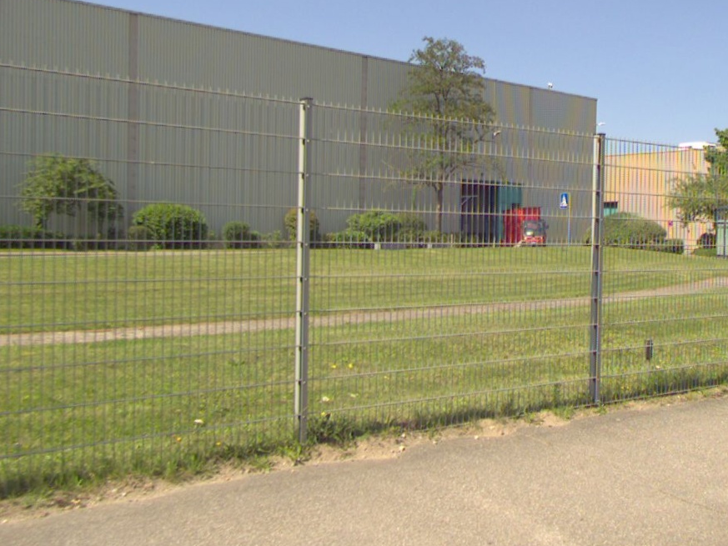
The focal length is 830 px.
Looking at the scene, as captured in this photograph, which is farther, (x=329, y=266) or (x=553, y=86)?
(x=553, y=86)

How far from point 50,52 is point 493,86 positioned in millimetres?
30744

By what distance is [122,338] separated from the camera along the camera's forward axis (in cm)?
866

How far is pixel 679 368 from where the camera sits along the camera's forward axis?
711 centimetres

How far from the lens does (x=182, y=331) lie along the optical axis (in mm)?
9854

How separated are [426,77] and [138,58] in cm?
1637

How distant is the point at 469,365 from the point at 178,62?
42206mm

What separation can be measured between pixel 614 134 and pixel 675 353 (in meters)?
2.74

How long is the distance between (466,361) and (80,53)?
4058cm

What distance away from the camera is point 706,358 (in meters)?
7.73

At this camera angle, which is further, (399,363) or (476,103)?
(476,103)

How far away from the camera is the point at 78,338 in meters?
9.25

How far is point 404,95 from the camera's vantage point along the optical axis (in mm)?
55345

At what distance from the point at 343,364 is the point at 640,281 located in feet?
47.4

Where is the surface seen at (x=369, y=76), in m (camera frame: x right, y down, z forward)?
(0.47, -12.36, 53.68)

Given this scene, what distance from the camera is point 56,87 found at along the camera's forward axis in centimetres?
4278

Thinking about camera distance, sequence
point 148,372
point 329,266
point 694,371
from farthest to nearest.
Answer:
1. point 329,266
2. point 694,371
3. point 148,372

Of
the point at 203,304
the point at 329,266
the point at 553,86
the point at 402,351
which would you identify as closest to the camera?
the point at 402,351

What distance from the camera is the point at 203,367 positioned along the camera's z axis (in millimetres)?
6921

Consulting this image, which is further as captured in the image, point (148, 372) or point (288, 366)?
point (288, 366)

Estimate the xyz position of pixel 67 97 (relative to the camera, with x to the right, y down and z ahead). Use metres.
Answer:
(-14.83, -8.54, 43.13)

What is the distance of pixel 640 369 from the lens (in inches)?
286

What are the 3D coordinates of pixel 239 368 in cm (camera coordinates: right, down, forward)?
(-100, 74, 695)
